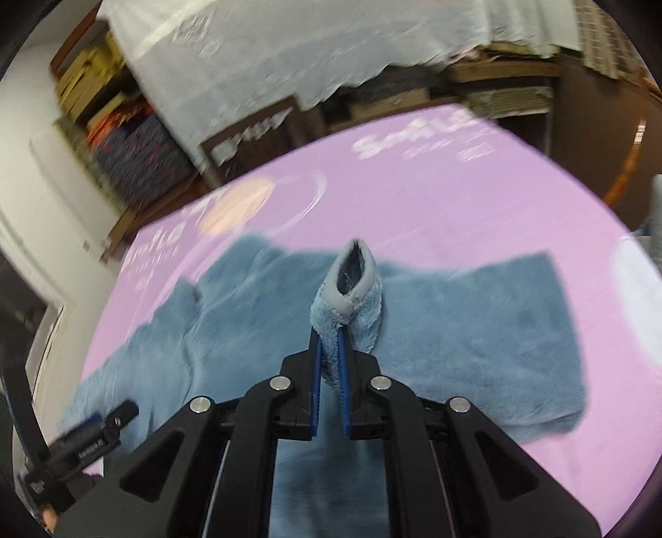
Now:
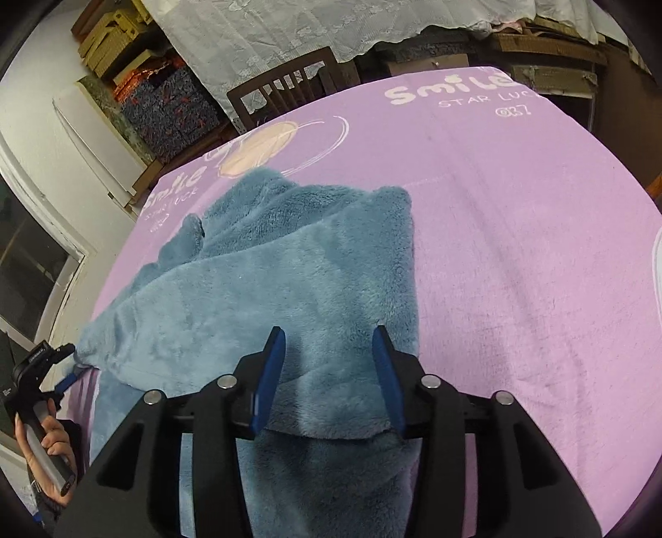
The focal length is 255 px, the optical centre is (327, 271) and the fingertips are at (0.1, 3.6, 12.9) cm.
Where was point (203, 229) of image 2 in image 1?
[198, 294]
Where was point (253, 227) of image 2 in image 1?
[251, 293]
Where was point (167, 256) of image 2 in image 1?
[164, 319]
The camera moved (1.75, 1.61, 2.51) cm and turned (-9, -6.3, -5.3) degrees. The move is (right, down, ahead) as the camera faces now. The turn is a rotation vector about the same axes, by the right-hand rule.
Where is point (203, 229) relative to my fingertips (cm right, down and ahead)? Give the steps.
Match in image 1: (198, 294)
Lens distortion: small
Corrected for the turn = (198, 294) rotated by (9, 6.3, 5.3) degrees = (232, 244)
Shift in x = 232 - 203 = 29 px
Pixels from centre = 232 - 327 = -95 px
Depth = (focal length * move right - pixels from centre * move ahead) / shift = (255 * 1.75 - (-95) * 2.51) / 29 = (446.25 - (-238.45)) / 29 = 684.7 / 29 = 23.6 cm
Right of the camera ≈ -12.7 cm
Down from the camera ≈ -4.2 cm
Offset = (right, down, depth) - fingertips = (-12.7, -4.2, 23.6) - (0.1, 3.6, 12.9) = (-12.8, -7.8, 10.7) cm
Would the fingertips close on that exact spot? no
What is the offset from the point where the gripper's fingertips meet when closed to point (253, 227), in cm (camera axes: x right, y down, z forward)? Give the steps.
Match in image 1: (251, 293)
Lens distortion: small
Corrected for the turn = (251, 293) rotated by (9, 6.3, 5.3) degrees = (281, 247)
Shift in x = 281 - 253 = 28 px
Pixels from centre = 281 - 327 = -46 px
Depth = (focal length * move right - pixels from centre * move ahead) / shift = (255 * 1.75 - (-46) * 2.51) / 28 = (446.25 - (-115.46)) / 28 = 561.71 / 28 = 20.1 cm
Right of the camera ≈ -6.1 cm
Down from the camera ≈ -3.6 cm
Offset = (right, down, depth) - fingertips = (-6.1, -3.6, 20.1) - (0.1, 3.6, 12.9) = (-6.2, -7.2, 7.2) cm
Would the fingertips close on that exact spot? no
